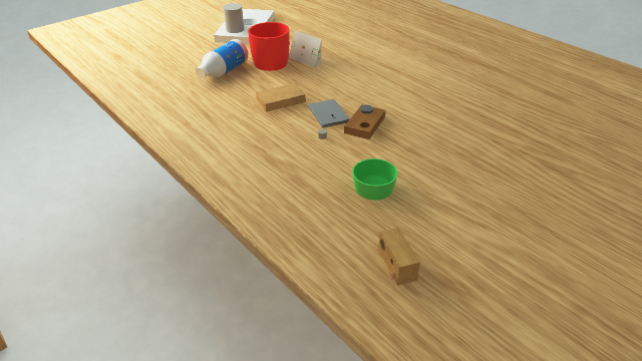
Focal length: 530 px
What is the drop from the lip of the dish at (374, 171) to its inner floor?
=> 3.6 centimeters
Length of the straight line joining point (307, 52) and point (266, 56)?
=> 11.9 centimeters
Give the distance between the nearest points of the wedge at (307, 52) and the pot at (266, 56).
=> 1.2 centimeters
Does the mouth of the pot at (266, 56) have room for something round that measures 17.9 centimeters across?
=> No
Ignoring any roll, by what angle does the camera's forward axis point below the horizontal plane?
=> 38 deg
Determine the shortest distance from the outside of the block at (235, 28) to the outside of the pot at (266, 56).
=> 8.0 centimeters
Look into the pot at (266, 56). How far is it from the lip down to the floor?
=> 9.1 centimeters
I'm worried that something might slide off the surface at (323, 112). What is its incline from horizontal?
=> 0 deg
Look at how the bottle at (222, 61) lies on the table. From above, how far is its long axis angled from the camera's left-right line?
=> 58 deg
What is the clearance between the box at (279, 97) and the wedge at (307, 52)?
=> 13.3 centimeters
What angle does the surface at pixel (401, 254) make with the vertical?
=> 90 deg
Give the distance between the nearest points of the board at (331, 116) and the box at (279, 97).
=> 2.4 centimeters
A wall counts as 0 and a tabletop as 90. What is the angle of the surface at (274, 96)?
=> 88 deg
